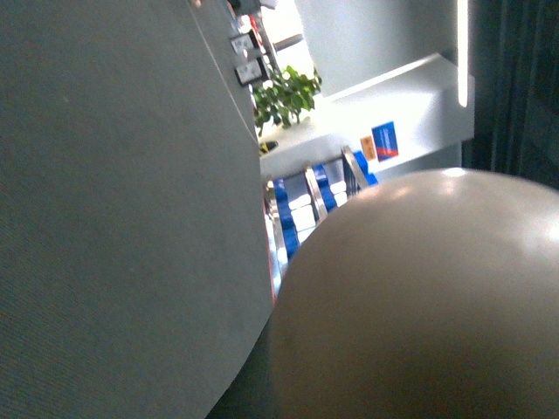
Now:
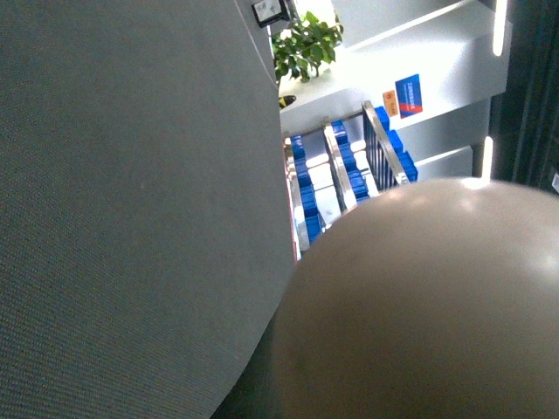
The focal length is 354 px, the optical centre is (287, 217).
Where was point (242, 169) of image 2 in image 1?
[223, 233]
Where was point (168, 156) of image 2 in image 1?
[155, 236]
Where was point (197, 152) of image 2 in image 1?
[182, 226]
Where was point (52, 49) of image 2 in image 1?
[62, 163]
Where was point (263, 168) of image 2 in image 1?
[243, 228]
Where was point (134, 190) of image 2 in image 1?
[126, 275]
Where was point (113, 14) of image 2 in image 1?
[111, 115]
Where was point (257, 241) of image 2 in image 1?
[237, 302]
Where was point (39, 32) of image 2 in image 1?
[52, 151]
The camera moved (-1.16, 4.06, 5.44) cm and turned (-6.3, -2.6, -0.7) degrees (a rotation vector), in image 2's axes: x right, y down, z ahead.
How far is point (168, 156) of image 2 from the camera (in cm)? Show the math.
Same point in image 1: (155, 236)
Lens distortion: small
Without the rotation = (155, 236) rotated by (6.3, 2.6, 0.7) degrees = (173, 196)
Disparity in y = 196 - 156 = 40 px
Pixels from centre = 196 - 217 = -21 px
Depth = (focal length × move down - pixels from centre × move ahead) / disparity = (354 × 4.06 - (-21) × 5.44) / 40 = (1437.24 - (-114.24)) / 40 = 1551.48 / 40 = 38.8 cm
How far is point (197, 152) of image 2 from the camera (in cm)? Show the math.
Same point in image 1: (182, 226)
Lens distortion: small
Without the rotation = (182, 226) rotated by (6.3, 2.6, 0.7) degrees = (199, 186)
Disparity in y = 186 - 152 = 34 px
Pixels from centre = 186 - 217 = -31 px
Depth = (focal length × move down - pixels from centre × move ahead) / disparity = (354 × 4.06 - (-31) × 5.44) / 34 = (1437.24 - (-168.64)) / 34 = 1605.88 / 34 = 47.2 cm
